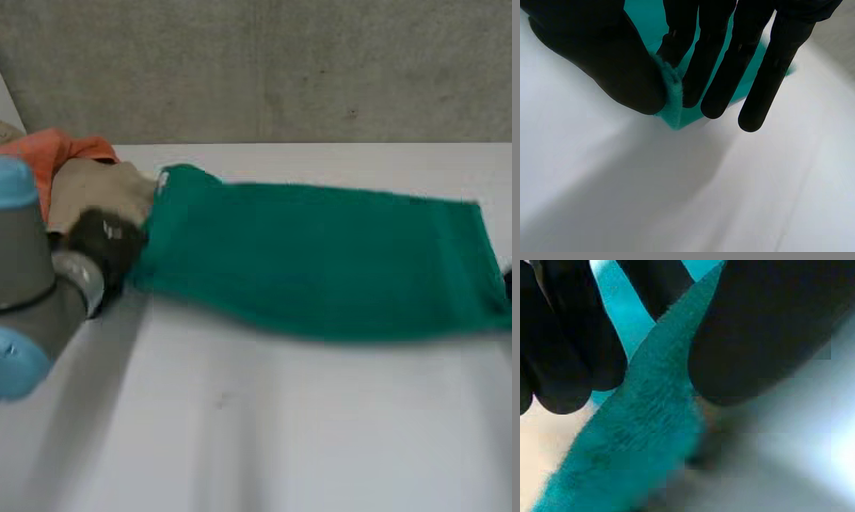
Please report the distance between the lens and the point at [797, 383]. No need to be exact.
approximately 25cm
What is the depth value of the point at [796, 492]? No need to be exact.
approximately 21cm
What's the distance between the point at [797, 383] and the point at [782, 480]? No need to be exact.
approximately 5cm
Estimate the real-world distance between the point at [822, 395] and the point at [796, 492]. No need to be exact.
approximately 5cm
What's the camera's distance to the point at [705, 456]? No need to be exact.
approximately 25cm
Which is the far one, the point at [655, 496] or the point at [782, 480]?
the point at [655, 496]
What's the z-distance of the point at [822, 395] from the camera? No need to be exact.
approximately 23cm
